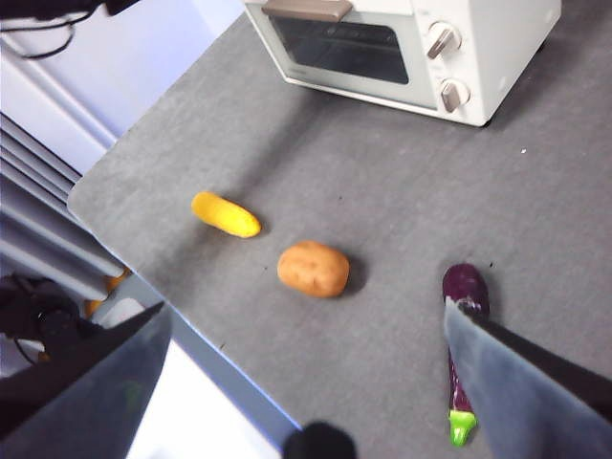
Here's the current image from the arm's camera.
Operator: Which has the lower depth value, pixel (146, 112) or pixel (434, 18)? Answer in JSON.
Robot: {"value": "pixel (434, 18)"}
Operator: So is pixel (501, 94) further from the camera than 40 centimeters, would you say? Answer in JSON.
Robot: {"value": true}
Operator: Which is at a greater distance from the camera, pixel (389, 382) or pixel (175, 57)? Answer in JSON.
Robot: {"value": "pixel (175, 57)"}
